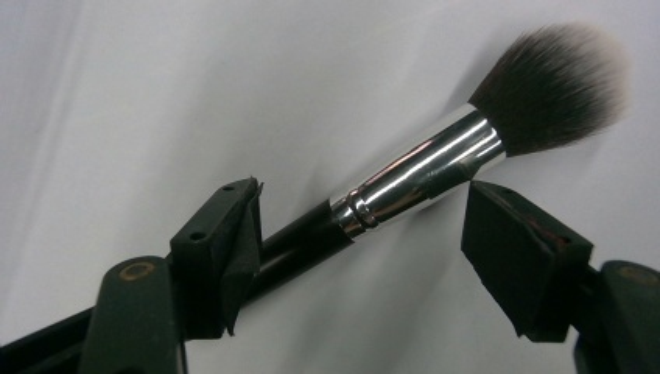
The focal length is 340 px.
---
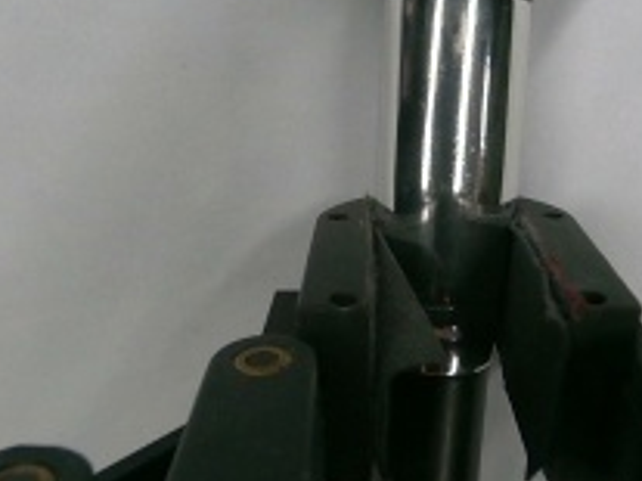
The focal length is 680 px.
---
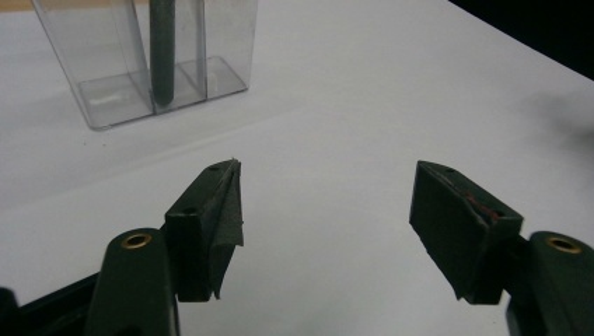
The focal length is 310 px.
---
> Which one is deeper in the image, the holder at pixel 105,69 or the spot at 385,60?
The spot at 385,60
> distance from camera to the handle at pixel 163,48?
195 mm
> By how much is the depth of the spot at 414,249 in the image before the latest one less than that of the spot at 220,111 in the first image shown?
36 mm
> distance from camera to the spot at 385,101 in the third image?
304 mm
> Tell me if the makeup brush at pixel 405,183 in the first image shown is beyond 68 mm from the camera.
Yes
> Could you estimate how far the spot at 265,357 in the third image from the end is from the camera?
131 mm
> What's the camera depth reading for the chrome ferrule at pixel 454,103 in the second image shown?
81 mm
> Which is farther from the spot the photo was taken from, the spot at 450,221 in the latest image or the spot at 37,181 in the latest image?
The spot at 37,181 in the latest image
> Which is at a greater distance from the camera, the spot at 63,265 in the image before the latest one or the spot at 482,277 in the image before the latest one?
The spot at 63,265 in the image before the latest one
